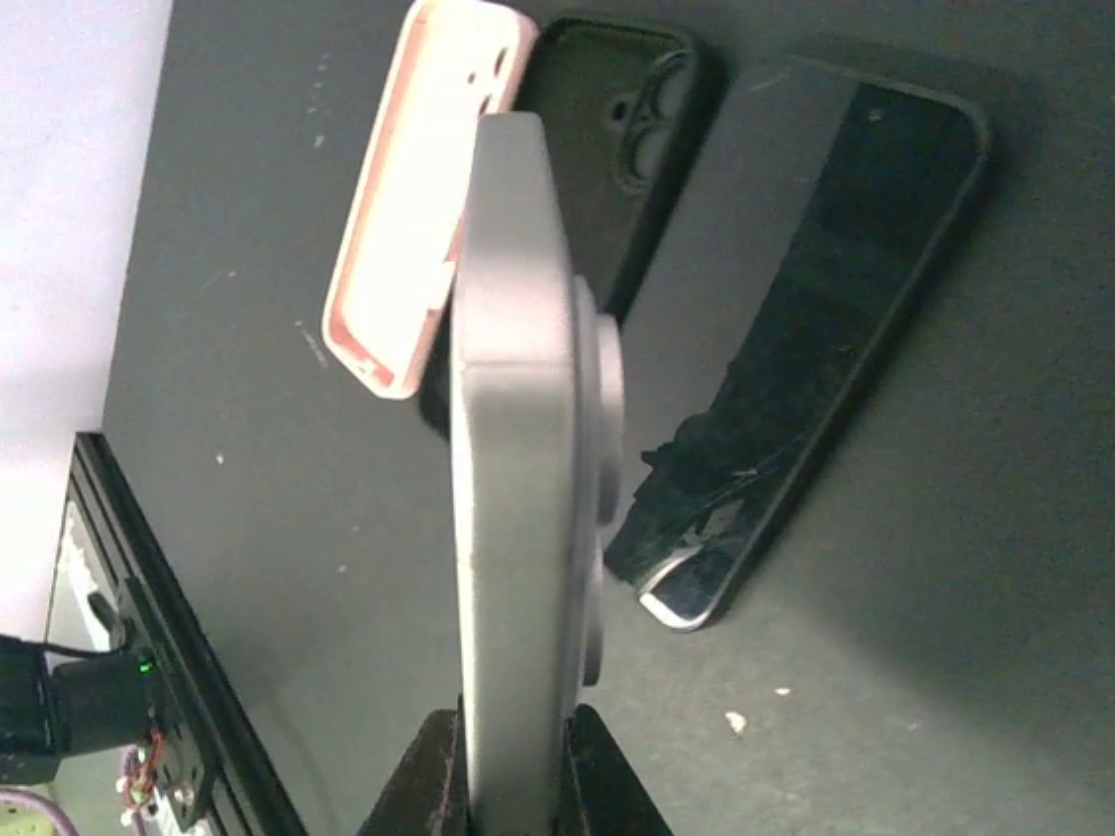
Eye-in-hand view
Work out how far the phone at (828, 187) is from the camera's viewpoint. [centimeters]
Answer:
19.0 centimeters
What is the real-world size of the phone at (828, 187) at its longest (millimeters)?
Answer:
148 millimeters
